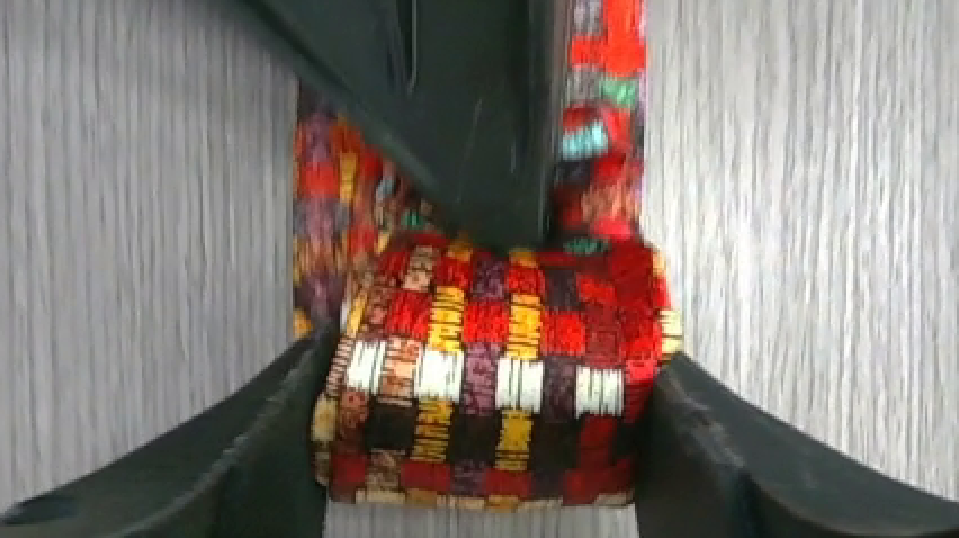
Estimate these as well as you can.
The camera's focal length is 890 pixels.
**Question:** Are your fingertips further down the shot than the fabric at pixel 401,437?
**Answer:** no

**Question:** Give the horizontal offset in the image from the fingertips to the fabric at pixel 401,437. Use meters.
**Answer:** 0.012 to the left

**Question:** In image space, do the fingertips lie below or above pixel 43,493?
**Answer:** above

